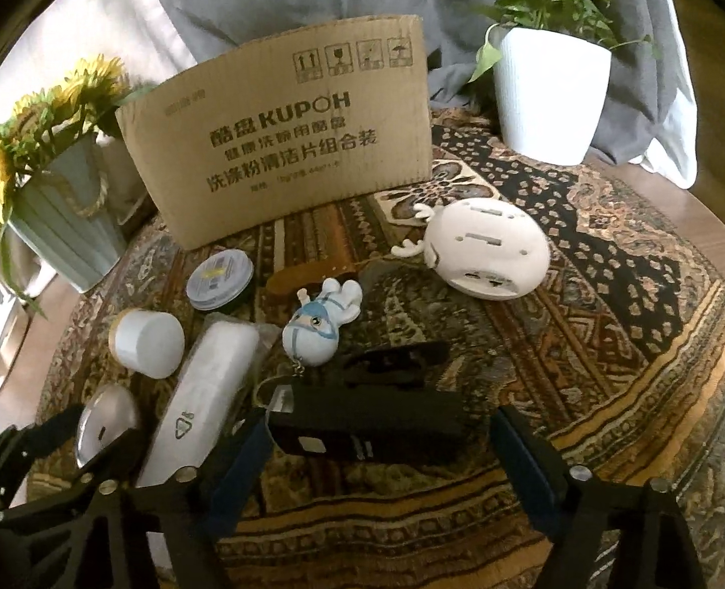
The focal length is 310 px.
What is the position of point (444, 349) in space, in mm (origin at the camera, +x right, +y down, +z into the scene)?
(38, 25, 136)

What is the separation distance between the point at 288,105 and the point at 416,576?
0.264 m

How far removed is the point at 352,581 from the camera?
7.7 cm

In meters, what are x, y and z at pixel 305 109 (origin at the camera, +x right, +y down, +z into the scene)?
(-0.041, -0.129, 0.186)

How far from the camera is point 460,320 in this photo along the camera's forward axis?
15.3 centimetres

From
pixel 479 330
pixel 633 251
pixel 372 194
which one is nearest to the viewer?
pixel 479 330

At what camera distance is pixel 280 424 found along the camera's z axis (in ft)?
0.328

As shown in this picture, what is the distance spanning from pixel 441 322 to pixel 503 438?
0.076m

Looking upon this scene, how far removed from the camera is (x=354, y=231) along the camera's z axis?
22.1 cm

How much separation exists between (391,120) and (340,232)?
95 mm

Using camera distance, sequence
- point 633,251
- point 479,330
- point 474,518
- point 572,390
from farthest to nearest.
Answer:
1. point 633,251
2. point 479,330
3. point 572,390
4. point 474,518

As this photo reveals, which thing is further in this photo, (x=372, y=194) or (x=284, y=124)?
(x=372, y=194)

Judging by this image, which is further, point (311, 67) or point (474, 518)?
point (311, 67)

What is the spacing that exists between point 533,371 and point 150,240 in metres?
0.384

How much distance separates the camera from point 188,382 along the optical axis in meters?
0.139

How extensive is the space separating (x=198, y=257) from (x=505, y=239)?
0.235 m

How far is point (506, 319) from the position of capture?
5.83 inches

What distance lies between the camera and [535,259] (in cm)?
13.7

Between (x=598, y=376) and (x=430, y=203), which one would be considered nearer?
(x=598, y=376)

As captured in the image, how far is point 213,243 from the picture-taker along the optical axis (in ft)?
0.819

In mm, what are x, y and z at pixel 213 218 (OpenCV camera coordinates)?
(-122, -64, 228)

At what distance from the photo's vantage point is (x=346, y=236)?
0.715 feet

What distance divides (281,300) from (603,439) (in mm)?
184
